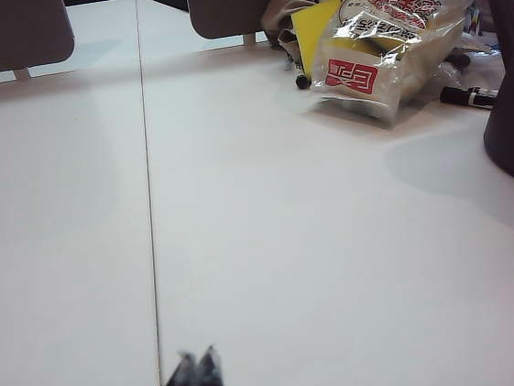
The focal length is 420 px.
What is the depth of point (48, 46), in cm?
69.9
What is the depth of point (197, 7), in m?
0.715
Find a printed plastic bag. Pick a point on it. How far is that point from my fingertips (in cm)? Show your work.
Where the fingertips would meet: at (199, 357), depth ≈ 9.6 cm
Printed plastic bag: at (395, 26), depth ≈ 45.6 cm
Ahead = object depth − fingertip depth = 45.6 − 9.6 = 36.0 cm
Right of the fingertips ≈ 17.9 cm
Down from the fingertips ≈ -22.1 cm
Total distance = √(ahead² + right² + down²) = √(36.0² + 17.9² + (-22.1)²) = 45.9 cm
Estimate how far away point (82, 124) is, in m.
0.541
